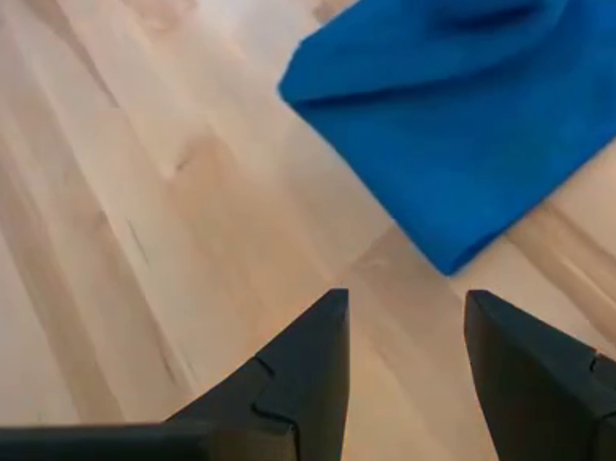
Prompt: you need to point at the blue towel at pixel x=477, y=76 - up or down in your camera picture?
Response: up

Prompt: Do I correct left or right to get aligned with the blue towel?
Response: right

Prompt: Robot self-check: advance 20 cm in gripper direction; still short of the blue towel?
Response: no

